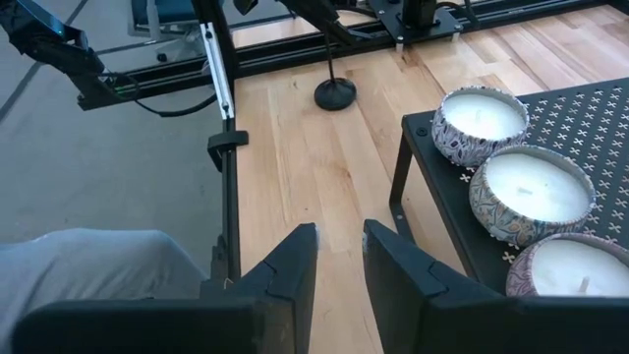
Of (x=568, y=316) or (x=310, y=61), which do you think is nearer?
(x=568, y=316)

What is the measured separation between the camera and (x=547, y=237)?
0.165m

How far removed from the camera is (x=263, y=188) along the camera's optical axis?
425 millimetres

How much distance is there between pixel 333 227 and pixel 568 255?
24.0 centimetres

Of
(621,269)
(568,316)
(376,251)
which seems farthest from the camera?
(621,269)

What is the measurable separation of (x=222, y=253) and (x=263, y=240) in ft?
0.164

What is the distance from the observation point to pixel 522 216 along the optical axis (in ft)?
0.572

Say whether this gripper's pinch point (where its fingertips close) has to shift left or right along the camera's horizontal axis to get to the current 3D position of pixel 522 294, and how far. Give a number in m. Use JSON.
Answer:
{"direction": "right", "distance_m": 0.094}

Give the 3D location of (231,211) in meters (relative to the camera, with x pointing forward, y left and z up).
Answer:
(0.396, 0.100, -0.040)

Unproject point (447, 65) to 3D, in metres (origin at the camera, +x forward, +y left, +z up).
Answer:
(0.546, -0.233, 0.196)

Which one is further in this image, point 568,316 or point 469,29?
point 469,29

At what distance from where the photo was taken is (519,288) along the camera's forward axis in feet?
0.521

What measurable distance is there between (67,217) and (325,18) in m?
1.432

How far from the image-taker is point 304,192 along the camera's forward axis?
1.355ft

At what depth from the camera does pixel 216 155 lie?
47.8 cm

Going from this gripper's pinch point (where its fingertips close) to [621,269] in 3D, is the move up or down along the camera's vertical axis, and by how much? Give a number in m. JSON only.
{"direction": "down", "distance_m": 0.027}

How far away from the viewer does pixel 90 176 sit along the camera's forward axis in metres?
1.498

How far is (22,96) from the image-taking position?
2.023m

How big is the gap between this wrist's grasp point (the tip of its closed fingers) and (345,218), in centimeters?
27.6

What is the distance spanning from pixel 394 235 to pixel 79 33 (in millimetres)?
646

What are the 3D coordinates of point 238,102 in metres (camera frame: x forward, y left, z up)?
(0.546, 0.127, 0.131)

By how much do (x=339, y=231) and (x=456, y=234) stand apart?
0.176 m

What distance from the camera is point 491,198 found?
0.611ft

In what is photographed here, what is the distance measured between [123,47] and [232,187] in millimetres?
2206

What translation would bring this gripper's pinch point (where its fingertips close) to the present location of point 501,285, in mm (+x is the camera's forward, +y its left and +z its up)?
(76, -101, -44)

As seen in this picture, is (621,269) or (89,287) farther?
(89,287)

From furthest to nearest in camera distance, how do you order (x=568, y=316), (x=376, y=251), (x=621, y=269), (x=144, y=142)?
(x=144, y=142)
(x=621, y=269)
(x=376, y=251)
(x=568, y=316)
